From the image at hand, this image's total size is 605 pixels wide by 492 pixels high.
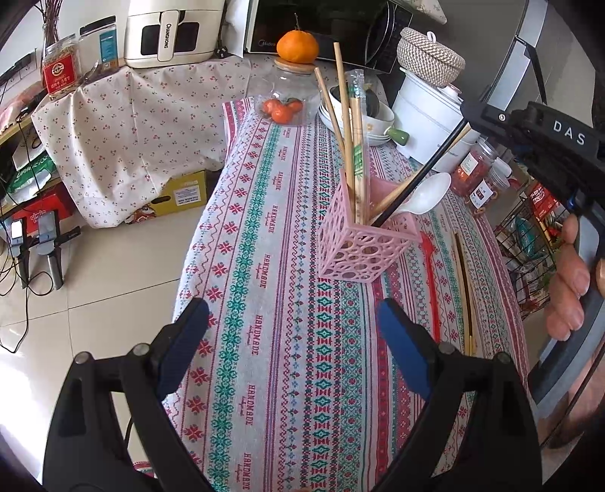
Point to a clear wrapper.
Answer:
(357, 151)

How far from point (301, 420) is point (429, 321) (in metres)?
0.196

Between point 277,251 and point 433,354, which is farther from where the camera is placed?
point 277,251

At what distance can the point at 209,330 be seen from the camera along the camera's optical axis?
7.80 inches

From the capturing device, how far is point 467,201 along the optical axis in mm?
413

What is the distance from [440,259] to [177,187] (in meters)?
0.612

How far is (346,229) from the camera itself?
180 mm

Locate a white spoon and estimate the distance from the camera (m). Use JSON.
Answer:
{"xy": [425, 197], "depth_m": 0.183}

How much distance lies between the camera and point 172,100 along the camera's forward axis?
0.419 metres

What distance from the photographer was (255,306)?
22.2 cm

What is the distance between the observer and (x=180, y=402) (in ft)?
0.492

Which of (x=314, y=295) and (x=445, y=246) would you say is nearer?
(x=314, y=295)

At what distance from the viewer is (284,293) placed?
23.7 centimetres

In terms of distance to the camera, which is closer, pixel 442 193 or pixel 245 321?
pixel 442 193

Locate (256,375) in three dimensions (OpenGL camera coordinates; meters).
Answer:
(-0.032, -0.125, -0.183)

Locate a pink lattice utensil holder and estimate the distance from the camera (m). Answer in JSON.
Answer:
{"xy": [361, 248], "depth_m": 0.205}

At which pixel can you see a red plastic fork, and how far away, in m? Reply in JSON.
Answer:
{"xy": [431, 284], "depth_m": 0.277}

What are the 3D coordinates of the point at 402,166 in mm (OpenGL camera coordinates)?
(230, 151, -432)

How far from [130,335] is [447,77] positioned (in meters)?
0.936

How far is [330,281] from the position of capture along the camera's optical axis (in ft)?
0.844

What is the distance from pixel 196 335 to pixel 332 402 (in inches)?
6.44

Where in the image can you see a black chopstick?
[420,178]
